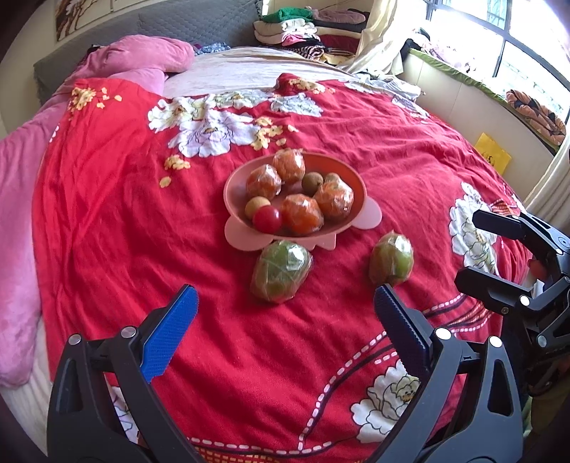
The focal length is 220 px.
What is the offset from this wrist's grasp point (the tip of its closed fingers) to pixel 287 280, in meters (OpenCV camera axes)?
(0.002, 0.005, 0.033)

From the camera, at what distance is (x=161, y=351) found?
0.224ft

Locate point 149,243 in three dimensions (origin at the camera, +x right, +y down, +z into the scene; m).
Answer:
(-0.138, 0.016, 0.195)

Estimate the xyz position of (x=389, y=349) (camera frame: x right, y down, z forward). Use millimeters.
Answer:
(90, 104, 151)

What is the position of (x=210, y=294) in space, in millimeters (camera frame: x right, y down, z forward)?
(-62, 56, 172)

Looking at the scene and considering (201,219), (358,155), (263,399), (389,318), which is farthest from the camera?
(358,155)

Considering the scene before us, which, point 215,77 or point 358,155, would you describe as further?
point 215,77

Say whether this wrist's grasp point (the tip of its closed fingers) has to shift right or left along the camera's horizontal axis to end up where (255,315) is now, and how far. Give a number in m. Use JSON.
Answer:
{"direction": "left", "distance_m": 0.024}

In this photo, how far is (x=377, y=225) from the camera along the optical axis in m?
0.22

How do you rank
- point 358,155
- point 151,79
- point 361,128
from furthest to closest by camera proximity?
1. point 151,79
2. point 361,128
3. point 358,155

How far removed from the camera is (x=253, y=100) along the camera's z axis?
436mm

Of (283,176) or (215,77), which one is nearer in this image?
(283,176)

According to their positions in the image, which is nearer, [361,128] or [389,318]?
[389,318]

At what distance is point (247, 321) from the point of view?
0.16 metres

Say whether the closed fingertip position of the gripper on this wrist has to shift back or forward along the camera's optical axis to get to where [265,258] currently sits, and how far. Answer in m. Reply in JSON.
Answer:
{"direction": "forward", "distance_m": 0.041}

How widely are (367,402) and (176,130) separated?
1.488 feet

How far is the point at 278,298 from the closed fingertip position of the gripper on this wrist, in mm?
43

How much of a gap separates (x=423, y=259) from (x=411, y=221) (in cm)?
4.7

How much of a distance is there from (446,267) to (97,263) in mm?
388

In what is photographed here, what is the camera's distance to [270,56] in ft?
2.82

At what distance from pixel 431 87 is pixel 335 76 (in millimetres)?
1278

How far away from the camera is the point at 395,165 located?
29.5 cm

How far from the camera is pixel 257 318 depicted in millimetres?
167

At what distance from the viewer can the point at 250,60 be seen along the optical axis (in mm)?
843

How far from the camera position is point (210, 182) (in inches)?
9.79

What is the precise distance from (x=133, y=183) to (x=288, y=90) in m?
0.40

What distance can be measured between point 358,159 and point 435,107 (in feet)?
5.69
